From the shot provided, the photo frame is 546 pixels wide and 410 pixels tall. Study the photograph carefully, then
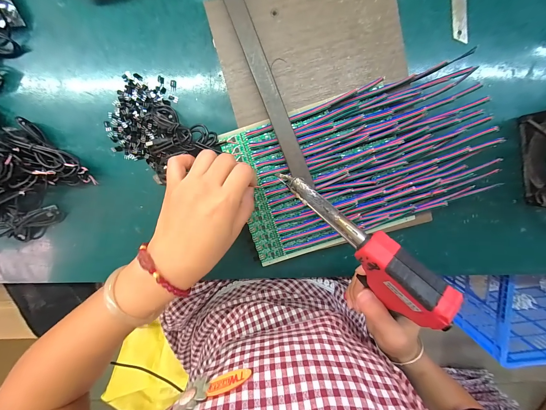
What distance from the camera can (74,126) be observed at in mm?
299

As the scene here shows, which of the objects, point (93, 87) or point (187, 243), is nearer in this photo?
point (187, 243)

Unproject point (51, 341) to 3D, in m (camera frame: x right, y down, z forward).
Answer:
(-0.212, 0.131, 0.225)

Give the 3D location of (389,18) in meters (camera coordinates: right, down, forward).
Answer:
(0.126, -0.202, 0.254)

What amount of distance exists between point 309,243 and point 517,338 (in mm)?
976

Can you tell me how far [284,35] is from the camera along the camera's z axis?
0.255 m

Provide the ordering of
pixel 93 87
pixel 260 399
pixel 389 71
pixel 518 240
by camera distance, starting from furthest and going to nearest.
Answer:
pixel 518 240
pixel 93 87
pixel 389 71
pixel 260 399

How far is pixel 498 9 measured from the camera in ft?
0.923

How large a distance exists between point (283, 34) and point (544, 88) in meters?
0.339

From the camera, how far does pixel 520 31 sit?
28.7 centimetres

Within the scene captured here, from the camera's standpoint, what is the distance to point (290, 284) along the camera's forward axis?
1.192ft

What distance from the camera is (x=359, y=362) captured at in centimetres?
22.4

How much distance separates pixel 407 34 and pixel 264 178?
0.795 feet

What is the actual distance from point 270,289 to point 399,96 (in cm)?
30.2

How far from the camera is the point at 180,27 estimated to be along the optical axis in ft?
0.919

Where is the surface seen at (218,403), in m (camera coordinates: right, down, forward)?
(-0.045, 0.165, 0.195)

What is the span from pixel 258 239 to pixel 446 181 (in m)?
0.226

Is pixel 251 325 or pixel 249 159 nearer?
pixel 249 159

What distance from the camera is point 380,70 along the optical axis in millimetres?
260

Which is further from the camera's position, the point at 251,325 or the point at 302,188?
the point at 251,325

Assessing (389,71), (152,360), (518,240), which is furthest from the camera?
(152,360)

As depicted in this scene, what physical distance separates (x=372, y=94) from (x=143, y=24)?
281mm

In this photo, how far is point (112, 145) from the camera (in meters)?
0.300
